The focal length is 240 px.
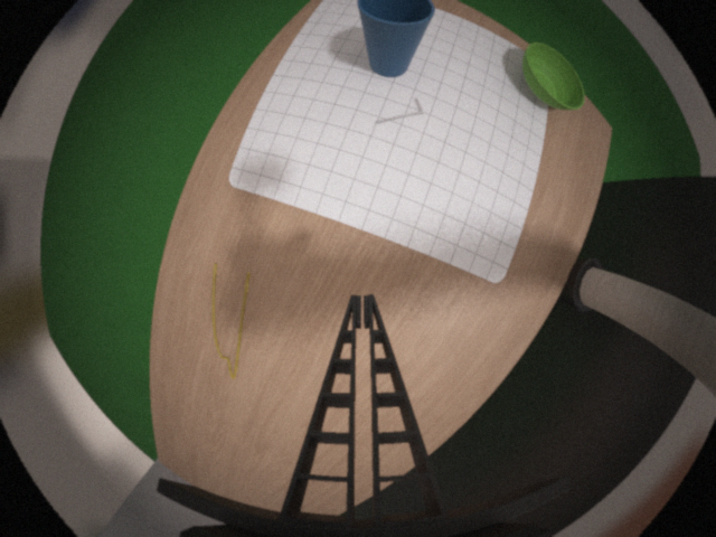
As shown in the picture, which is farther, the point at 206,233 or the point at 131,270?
the point at 131,270

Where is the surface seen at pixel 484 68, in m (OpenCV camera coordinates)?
(0.180, -0.282, 0.224)

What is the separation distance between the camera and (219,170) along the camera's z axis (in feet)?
0.884

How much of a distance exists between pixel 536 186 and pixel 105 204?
2.510 metres

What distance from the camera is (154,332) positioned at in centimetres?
32.5

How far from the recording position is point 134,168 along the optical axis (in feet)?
3.559

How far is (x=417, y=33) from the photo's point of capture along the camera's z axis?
144 millimetres

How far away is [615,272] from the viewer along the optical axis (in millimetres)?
285

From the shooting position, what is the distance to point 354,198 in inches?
10.61

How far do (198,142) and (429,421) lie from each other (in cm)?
160.6

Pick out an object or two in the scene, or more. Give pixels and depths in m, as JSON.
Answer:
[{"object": "cup", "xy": [394, 37], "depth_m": 0.150}, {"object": "hex key", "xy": [404, 115], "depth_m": 0.244}, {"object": "bowl", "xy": [550, 79], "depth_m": 0.209}]

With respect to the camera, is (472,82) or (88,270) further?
(88,270)

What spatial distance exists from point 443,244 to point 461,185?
7.6cm

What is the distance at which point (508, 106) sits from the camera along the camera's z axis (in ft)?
0.767

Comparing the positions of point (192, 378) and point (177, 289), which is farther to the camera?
point (192, 378)

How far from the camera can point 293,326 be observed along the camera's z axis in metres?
0.304

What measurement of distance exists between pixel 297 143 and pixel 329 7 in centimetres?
25.7

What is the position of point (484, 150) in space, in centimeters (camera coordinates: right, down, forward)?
(16.0, -14.9, 25.0)
